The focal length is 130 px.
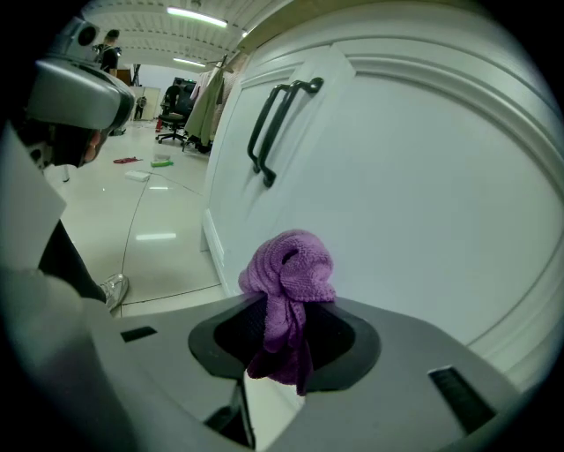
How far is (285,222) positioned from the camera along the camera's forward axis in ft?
0.43

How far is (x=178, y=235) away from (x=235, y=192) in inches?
21.52

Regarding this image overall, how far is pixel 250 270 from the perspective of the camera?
111 millimetres

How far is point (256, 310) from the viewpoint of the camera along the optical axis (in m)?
0.08

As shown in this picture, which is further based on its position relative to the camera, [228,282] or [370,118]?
[228,282]

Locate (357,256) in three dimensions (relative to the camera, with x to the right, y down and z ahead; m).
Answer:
(0.050, 0.020, 0.083)

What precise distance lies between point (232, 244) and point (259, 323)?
0.18m

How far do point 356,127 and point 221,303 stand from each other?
0.500 ft

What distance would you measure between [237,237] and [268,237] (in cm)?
8.9

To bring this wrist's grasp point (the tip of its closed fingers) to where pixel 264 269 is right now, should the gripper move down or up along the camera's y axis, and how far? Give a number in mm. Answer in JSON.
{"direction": "up", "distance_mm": 19}

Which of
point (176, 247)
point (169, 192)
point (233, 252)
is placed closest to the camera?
point (233, 252)

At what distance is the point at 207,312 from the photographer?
0.202ft

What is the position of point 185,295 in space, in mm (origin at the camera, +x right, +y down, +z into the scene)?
(-344, 236, 373)

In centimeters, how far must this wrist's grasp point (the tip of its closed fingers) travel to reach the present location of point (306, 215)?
6.9

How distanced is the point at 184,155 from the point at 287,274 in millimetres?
2144

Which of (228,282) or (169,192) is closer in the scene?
(228,282)

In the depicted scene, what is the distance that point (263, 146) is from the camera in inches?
4.41

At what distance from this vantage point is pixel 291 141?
0.385ft

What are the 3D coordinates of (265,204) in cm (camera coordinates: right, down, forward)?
(-2.1, -2.7, 15.2)

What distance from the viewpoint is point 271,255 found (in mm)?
104

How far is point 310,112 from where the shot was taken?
9.8 cm

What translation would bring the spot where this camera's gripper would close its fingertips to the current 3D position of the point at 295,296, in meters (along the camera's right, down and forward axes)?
(0.015, -0.005, -0.019)

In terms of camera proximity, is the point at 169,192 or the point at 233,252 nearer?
the point at 233,252

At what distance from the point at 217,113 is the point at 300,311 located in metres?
3.16

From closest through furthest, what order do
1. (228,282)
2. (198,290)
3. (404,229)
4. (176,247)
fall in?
(404,229)
(228,282)
(198,290)
(176,247)

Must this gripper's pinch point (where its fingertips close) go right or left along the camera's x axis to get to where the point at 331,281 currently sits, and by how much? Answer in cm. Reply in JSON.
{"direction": "right", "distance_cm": 4.4}
